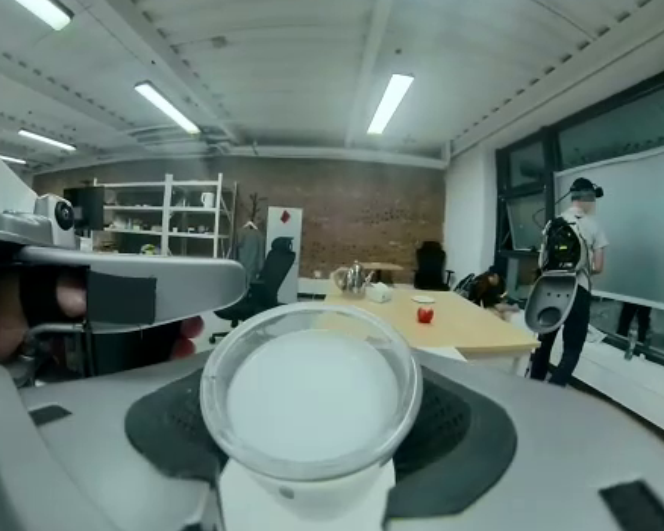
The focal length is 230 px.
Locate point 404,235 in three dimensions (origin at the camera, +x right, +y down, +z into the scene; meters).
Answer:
(1.252, -0.498, 3.879)

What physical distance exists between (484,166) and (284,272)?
3039mm

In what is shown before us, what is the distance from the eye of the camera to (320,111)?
8.855ft

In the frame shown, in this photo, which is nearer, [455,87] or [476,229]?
[455,87]

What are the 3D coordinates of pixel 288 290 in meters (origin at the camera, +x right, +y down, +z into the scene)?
(-0.641, 0.379, 3.397)

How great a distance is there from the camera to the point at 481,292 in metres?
2.376

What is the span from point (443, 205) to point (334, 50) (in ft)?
10.309

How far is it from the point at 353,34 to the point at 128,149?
15.914 ft

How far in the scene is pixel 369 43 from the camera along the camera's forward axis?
4.214 ft

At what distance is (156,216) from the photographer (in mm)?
3442

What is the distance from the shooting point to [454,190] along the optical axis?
3.519 meters

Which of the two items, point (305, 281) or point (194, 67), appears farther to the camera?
point (305, 281)

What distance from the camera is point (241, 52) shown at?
151.3 centimetres

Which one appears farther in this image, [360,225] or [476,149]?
[360,225]

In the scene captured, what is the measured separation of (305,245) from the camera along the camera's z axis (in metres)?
3.839

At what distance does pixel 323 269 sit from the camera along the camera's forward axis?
3.900 metres

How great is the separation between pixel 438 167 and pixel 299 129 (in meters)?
2.436
